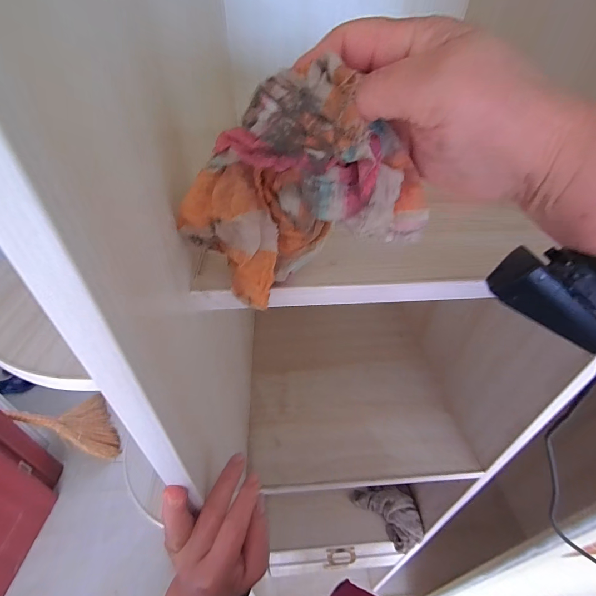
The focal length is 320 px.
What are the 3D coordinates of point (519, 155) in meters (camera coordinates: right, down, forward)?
(0.092, -0.059, 0.133)

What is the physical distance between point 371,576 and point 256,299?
180.5 centimetres

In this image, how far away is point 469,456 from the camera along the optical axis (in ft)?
1.84

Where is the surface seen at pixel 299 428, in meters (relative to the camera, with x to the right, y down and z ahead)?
(0.003, 0.243, 0.596)

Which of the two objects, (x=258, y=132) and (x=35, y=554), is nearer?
(x=258, y=132)

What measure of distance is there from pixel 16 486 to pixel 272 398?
1.72m

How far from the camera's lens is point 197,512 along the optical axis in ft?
0.82

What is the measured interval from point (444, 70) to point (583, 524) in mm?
718

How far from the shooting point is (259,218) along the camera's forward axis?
0.21 metres

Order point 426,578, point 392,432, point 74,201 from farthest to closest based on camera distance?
point 426,578
point 392,432
point 74,201

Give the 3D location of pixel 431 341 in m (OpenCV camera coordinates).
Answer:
(0.299, 0.098, 0.719)

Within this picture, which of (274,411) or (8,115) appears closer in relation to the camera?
(8,115)

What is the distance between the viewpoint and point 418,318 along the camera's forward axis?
80.3 cm

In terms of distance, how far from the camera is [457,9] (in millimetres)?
541

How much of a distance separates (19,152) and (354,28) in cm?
14.5

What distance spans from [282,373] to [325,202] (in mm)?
555

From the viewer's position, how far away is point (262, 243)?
8.38 inches

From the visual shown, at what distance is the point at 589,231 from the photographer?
141 mm

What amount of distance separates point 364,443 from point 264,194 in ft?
1.67

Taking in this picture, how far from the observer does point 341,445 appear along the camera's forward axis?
22.52 inches

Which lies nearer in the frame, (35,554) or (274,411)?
(274,411)

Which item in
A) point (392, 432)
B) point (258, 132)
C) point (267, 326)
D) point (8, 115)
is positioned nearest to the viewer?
point (8, 115)

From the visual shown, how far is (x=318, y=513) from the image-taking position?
0.88 meters
